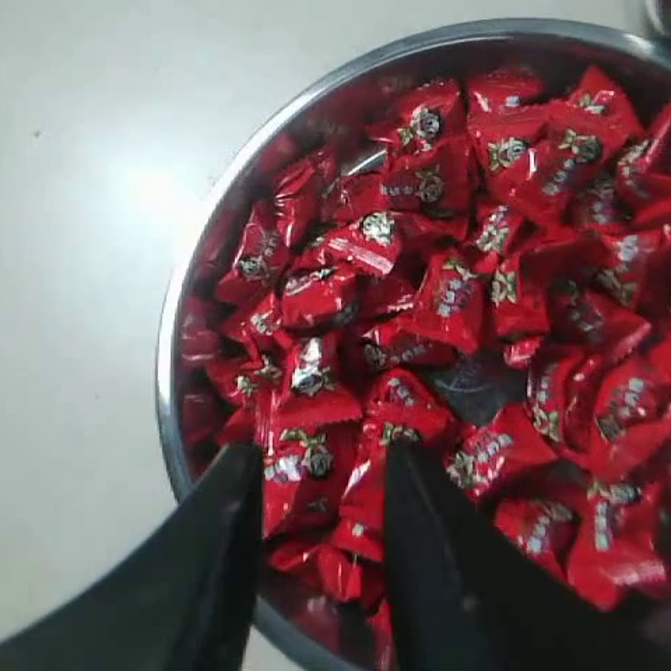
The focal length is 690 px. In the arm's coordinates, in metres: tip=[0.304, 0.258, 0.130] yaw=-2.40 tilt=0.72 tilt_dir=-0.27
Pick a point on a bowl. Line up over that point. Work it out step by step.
Bowl: at (322, 635)
Spot straight below the gripper: (474, 485)
Offset right in the image ≈ -0.048 m
Offset up in the image ≈ -0.047 m
Image right, in the arm's axes = (cos(yaw), sin(yaw)) = (cos(-2.40), sin(-2.40)) = (-0.737, -0.675)
Image up, in the arm's axes = (-sin(yaw), cos(yaw)) = (0.675, -0.737)
Move = offset right × image right + offset up × image up = -0.048 × (-0.737, -0.675) + (-0.047) × (0.675, -0.737) = (0.004, 0.067) m
Goal = tip + move = (0.304, 0.258) + (0.004, 0.067) = (0.308, 0.325) m
Length of the move = √(0.004² + 0.067²) = 0.067 m
Lined up already (within 0.02 m)? 0.067 ≥ 0.02, so no
